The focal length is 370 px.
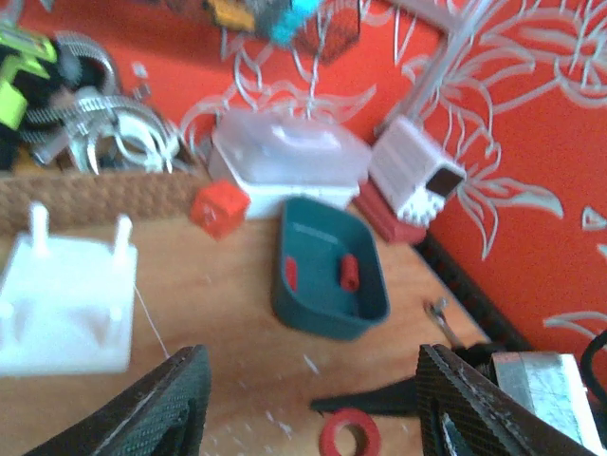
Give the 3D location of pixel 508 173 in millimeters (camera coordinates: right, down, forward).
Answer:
(392, -116, 723)

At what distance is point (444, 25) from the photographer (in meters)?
0.737

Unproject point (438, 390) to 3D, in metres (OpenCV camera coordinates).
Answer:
(0.027, 0.034, 0.078)

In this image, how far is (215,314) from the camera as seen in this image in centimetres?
46.1

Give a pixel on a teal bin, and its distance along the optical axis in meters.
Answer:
(326,319), 0.468 meters

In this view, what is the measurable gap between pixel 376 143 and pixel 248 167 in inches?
15.98

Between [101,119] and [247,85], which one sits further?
[247,85]

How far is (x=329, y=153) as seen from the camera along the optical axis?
2.041 ft

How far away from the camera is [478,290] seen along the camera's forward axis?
0.765m

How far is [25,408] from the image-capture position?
1.020 ft

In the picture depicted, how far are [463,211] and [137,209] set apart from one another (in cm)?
64.3

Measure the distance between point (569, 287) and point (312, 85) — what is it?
1.978 ft

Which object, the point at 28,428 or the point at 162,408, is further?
the point at 28,428

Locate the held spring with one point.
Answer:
(349, 435)

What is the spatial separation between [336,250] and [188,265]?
0.271 metres

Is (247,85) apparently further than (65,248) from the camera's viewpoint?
Yes

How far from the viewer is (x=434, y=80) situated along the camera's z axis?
828 mm

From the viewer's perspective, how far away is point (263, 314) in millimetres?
494

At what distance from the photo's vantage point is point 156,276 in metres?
0.464
